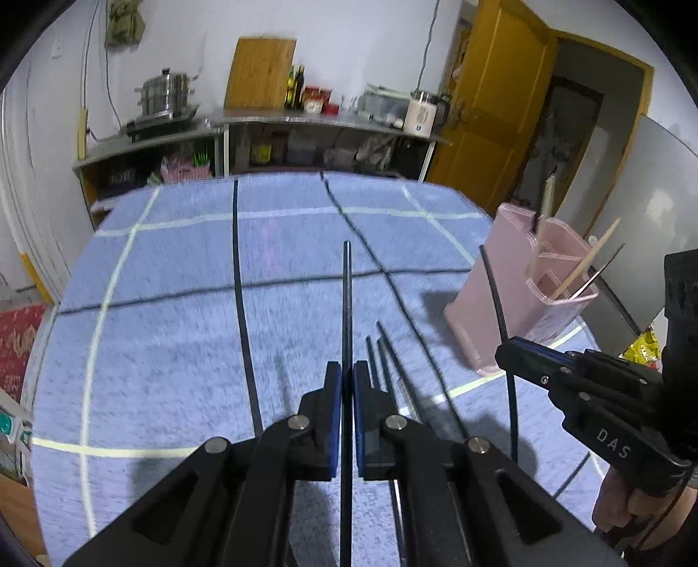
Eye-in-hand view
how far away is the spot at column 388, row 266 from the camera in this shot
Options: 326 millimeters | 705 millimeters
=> 326 millimeters
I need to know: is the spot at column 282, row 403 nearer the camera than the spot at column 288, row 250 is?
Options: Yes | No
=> Yes
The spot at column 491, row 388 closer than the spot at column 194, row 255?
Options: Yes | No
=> Yes
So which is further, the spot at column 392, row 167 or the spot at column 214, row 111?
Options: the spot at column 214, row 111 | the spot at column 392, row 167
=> the spot at column 392, row 167
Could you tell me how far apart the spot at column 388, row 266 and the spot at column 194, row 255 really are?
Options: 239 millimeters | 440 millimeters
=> 239 millimeters
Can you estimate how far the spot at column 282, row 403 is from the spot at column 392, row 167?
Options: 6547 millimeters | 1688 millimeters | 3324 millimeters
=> 1688 millimeters
